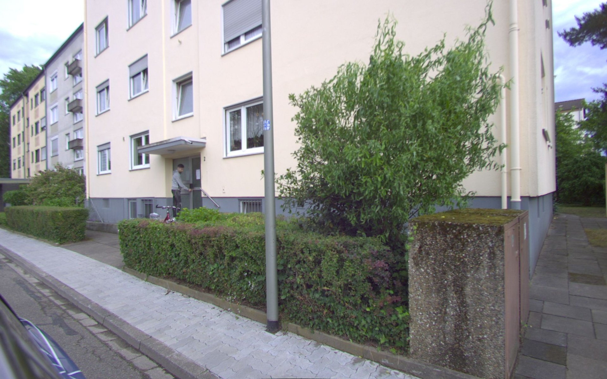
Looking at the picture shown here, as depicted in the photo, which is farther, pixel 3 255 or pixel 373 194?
pixel 3 255

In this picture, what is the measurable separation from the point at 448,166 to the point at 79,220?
33.3 ft

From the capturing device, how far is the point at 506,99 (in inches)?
121

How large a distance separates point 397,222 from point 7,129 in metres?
61.5

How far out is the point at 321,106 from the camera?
3.28m

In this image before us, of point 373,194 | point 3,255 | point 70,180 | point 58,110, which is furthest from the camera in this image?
point 58,110

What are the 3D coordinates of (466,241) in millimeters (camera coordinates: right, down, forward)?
(2542, 785, 4775)

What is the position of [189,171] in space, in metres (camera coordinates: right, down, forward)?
(-3.56, -0.56, 10.29)

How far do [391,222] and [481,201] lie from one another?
0.78 m

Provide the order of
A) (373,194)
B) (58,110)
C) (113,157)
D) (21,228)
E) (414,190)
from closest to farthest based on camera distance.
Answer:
(414,190) < (373,194) < (21,228) < (113,157) < (58,110)

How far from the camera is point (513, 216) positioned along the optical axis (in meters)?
2.22

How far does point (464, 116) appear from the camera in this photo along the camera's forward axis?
9.01ft

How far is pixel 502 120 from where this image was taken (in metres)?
2.92

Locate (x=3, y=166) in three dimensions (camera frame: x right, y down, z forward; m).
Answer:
(-41.73, -2.99, 44.59)

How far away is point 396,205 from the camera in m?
2.86

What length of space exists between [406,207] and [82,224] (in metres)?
9.89

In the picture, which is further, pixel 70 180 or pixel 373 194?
pixel 70 180

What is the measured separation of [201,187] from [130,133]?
17.8 feet

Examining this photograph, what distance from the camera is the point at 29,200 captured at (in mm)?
17770

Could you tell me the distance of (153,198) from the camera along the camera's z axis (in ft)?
37.5

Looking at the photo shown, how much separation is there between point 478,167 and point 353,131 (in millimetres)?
1183

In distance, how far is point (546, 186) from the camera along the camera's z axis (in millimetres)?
4167

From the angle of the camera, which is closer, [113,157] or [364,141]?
[364,141]
